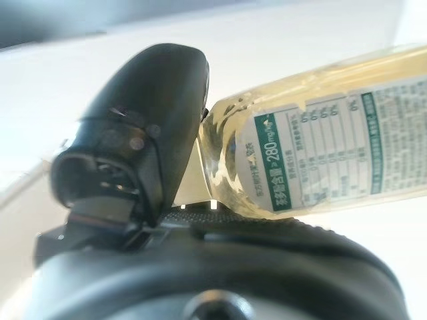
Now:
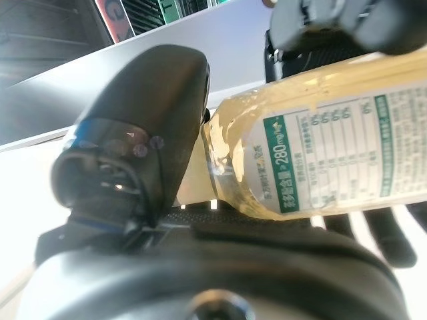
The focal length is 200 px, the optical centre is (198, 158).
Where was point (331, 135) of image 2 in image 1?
moved
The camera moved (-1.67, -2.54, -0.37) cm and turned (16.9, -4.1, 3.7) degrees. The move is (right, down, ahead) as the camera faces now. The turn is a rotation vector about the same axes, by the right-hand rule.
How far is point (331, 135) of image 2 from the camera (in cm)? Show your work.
Match in image 1: it moved, so can't triangulate
Depth ≈ 7.3 cm
